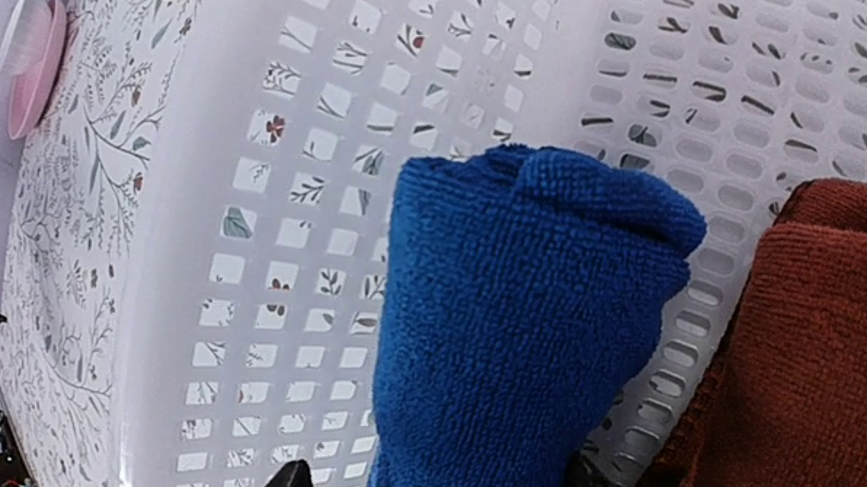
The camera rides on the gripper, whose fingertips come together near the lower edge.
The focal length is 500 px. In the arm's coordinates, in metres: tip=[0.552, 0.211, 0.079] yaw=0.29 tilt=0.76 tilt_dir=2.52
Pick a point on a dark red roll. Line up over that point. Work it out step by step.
Dark red roll: pixel (805, 364)
Spot straight below the gripper: (435, 483)
Offset right in the picture ~ 0.071 m
Offset up in the picture ~ 0.024 m
Picture right, in the arm's axes = (cos(yaw), sin(yaw)) = (cos(0.29), sin(0.29)) = (0.958, 0.286)
Picture up, in the arm's axes = (-sin(yaw), cos(yaw)) = (-0.286, 0.958)
Move = offset right * picture right + offset up * picture up = 0.071 * (0.958, 0.286) + 0.024 * (-0.286, 0.958) = (0.061, 0.043) m
Target = tip + move = (0.552, 0.211) + (0.061, 0.043) = (0.613, 0.254) m
Length of the move = sqrt(0.061**2 + 0.043**2) = 0.075 m
Lined up already (within 0.02 m)? 0.075 >= 0.02, so no
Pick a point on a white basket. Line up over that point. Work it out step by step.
White basket: pixel (252, 175)
Spot straight below the gripper: (435, 483)
Offset right in the picture ~ -0.029 m
Offset up in the picture ~ 0.064 m
Picture right, in the arm's axes = (cos(yaw), sin(yaw)) = (cos(0.29), sin(0.29)) = (0.958, 0.286)
Picture up, in the arm's axes = (-sin(yaw), cos(yaw)) = (-0.286, 0.958)
Move = offset right * picture right + offset up * picture up = -0.029 * (0.958, 0.286) + 0.064 * (-0.286, 0.958) = (-0.046, 0.053) m
Target = tip + move = (0.552, 0.211) + (-0.046, 0.053) = (0.506, 0.264) m
Length of the move = sqrt((-0.046)**2 + 0.053**2) = 0.070 m
Lined up already (within 0.02 m)? 0.070 >= 0.02, so no
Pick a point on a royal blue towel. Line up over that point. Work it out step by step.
Royal blue towel: pixel (528, 349)
Spot straight below the gripper: (435, 483)
Offset right in the picture ~ 0.023 m
Offset up in the picture ~ 0.030 m
Picture right, in the arm's axes = (cos(yaw), sin(yaw)) = (cos(0.29), sin(0.29)) = (0.958, 0.286)
Picture up, in the arm's axes = (-sin(yaw), cos(yaw)) = (-0.286, 0.958)
Move = offset right * picture right + offset up * picture up = 0.023 * (0.958, 0.286) + 0.030 * (-0.286, 0.958) = (0.013, 0.035) m
Target = tip + move = (0.552, 0.211) + (0.013, 0.035) = (0.565, 0.246) m
Length of the move = sqrt(0.013**2 + 0.035**2) = 0.037 m
Lined up already (within 0.02 m)? 0.037 >= 0.02, so no
